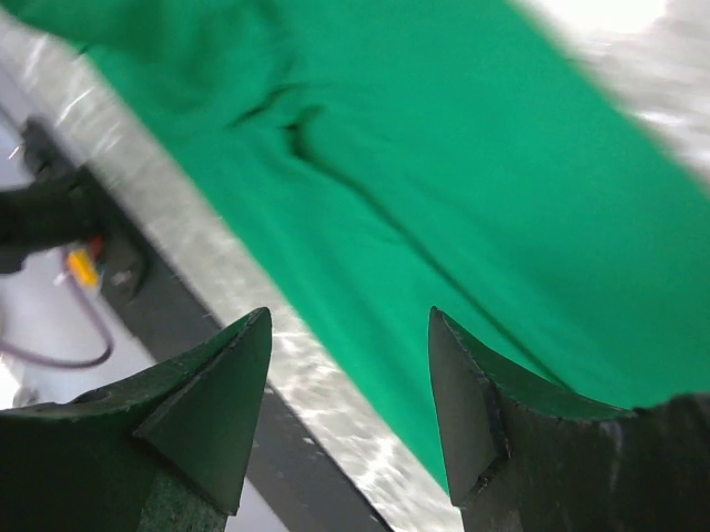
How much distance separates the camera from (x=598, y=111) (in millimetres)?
180

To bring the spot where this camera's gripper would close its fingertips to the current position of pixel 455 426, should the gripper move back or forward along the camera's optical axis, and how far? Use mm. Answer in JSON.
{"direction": "back", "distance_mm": 49}

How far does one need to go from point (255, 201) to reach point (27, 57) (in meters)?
0.298

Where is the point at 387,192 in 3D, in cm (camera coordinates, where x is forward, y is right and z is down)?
(24.4, 1.3, -4.0)

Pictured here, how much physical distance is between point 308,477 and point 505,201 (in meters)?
0.290

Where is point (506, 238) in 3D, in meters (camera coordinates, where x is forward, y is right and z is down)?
(0.216, 0.071, -0.012)

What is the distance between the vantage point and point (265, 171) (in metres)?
0.287

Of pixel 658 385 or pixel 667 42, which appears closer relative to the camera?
pixel 667 42

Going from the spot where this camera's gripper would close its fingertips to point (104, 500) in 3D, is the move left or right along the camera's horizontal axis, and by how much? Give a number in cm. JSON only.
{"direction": "left", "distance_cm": 3.0}

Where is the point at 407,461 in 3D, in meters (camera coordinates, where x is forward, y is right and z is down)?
(0.306, 0.031, 0.139)

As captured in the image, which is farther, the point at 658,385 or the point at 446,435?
the point at 658,385

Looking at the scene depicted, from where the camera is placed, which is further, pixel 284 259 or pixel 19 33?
pixel 19 33

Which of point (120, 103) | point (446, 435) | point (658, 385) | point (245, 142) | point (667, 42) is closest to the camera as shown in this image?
point (446, 435)

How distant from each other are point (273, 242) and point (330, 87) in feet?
0.372

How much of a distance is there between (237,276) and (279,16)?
0.185 metres

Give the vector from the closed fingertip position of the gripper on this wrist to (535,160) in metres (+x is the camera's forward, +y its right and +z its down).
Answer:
(0.049, 0.084, -0.066)

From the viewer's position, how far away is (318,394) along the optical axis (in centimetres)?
33.4

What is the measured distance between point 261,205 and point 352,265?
0.262ft

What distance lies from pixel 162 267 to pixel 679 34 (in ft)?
1.272

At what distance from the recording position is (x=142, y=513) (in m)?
0.068

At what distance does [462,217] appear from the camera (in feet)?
0.738

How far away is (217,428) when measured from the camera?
0.312ft

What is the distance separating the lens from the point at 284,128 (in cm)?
26.9

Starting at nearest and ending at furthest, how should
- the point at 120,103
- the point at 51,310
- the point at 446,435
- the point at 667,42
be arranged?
the point at 446,435
the point at 667,42
the point at 120,103
the point at 51,310

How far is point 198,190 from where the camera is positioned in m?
0.333

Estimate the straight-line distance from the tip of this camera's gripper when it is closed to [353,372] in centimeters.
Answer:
16.6

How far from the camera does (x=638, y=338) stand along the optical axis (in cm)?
19.8
